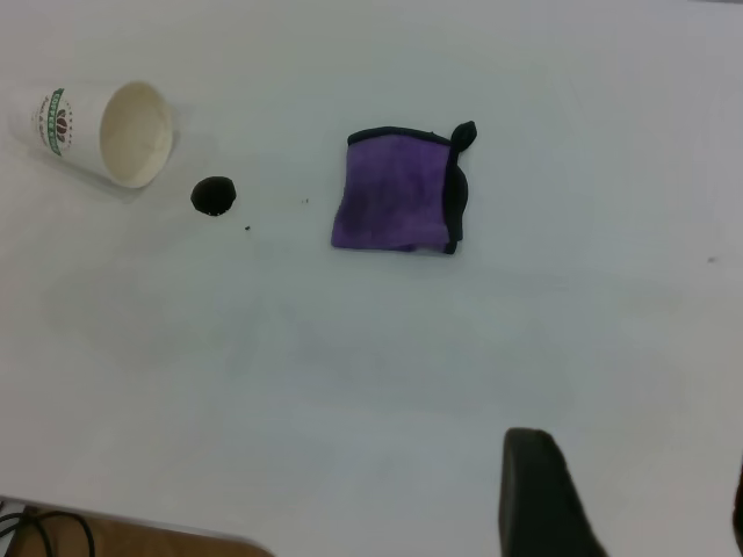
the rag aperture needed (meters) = 0.105
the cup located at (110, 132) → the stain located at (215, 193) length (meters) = 0.097
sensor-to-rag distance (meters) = 0.585
